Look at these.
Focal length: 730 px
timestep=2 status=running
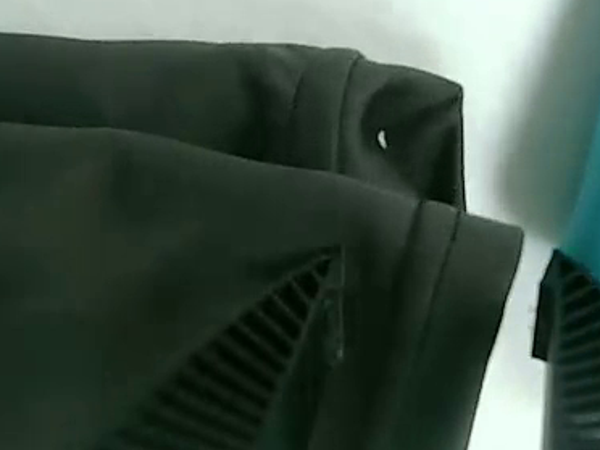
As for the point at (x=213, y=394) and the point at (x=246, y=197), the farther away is the point at (x=246, y=197).
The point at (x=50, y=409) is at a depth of 0.15 meters.
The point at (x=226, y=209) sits 0.14 meters from the camera.
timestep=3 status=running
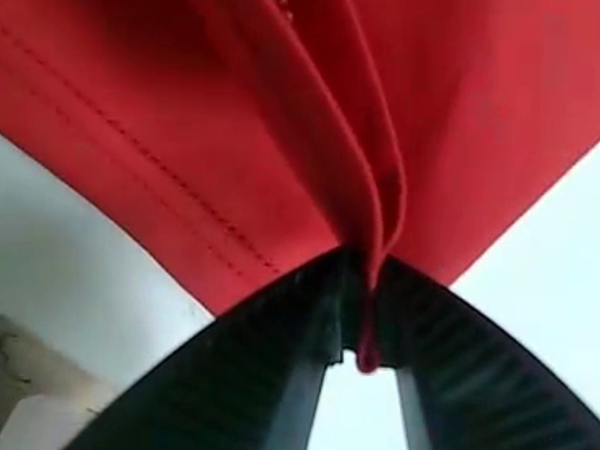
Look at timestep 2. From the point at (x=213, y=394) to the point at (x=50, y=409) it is 0.07 meters.
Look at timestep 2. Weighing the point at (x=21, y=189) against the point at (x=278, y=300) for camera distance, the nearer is the point at (x=278, y=300).
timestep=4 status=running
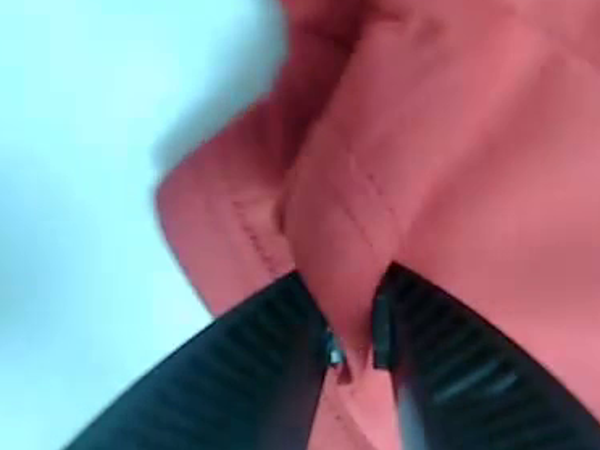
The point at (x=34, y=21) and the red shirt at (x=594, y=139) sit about 0.11 meters from each other.
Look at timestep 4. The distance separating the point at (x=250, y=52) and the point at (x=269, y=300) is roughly 0.05 meters.
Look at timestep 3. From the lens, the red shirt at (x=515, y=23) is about 0.14 meters away.
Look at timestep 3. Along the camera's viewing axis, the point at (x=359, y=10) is 0.14 meters out.
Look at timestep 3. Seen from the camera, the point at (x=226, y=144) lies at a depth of 0.15 meters.
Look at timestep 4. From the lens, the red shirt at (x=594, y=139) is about 0.13 meters away.
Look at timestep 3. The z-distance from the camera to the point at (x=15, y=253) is 0.16 meters.
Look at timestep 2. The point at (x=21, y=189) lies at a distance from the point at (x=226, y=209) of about 0.04 meters.
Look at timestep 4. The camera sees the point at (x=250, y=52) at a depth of 0.14 meters.
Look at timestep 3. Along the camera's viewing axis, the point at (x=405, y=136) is 0.15 meters out.
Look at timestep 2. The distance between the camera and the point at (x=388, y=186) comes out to 0.14 meters.
